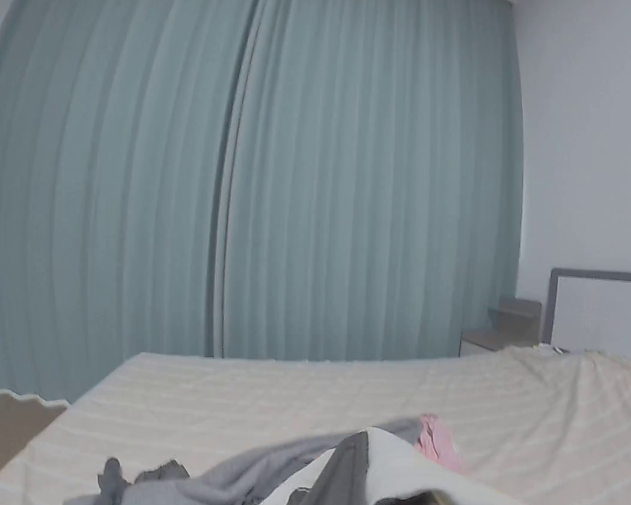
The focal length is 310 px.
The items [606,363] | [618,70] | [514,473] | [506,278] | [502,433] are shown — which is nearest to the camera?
[514,473]

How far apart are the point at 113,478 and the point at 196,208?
3.788 feet

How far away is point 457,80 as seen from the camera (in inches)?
64.01

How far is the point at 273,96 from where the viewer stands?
144.0 cm

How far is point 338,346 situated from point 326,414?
727 millimetres

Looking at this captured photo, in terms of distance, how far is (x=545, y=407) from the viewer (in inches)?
27.62

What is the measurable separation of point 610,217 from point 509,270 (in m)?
0.711

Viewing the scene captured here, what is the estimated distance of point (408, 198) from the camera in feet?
5.092

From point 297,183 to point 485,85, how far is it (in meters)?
1.384

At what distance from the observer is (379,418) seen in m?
0.732

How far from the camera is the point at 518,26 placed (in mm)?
1704

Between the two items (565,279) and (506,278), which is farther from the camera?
(506,278)

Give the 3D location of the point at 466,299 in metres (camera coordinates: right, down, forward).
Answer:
(0.881, 0.269, 1.668)

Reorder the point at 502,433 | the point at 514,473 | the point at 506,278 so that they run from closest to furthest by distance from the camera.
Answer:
the point at 514,473
the point at 502,433
the point at 506,278

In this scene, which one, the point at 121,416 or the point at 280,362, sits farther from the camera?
the point at 280,362

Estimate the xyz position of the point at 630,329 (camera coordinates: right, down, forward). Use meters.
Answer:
(1.340, 0.313, 0.890)

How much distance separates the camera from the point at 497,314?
1.674 m

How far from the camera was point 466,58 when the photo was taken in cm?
164.2

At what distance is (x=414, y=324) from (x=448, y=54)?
1635mm

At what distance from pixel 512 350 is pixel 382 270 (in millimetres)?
767

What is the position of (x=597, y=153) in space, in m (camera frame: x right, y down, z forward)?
(1.404, -0.548, 1.155)

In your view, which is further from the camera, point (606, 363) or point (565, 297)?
point (565, 297)

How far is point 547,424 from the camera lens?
1.991ft
